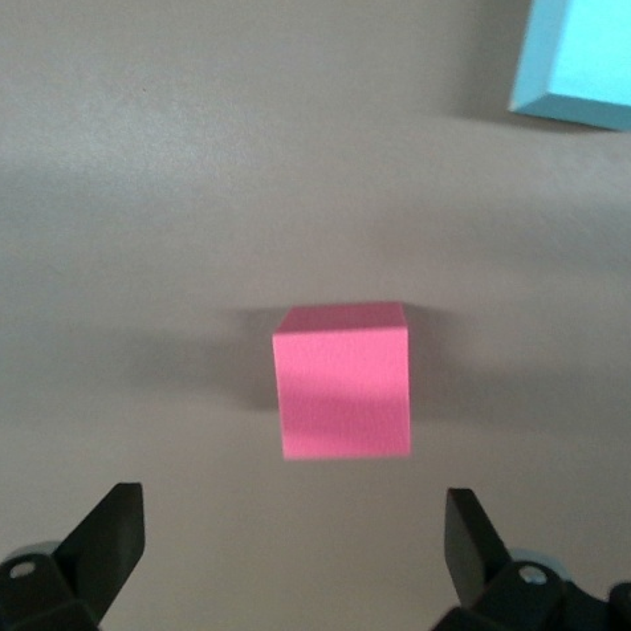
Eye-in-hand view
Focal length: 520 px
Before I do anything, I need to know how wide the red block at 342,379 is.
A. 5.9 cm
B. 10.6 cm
A.

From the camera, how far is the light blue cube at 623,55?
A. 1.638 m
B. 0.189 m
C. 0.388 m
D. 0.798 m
B.

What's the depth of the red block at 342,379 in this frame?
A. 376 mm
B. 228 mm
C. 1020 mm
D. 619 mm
B.

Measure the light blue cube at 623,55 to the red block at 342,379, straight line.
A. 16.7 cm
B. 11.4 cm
A.

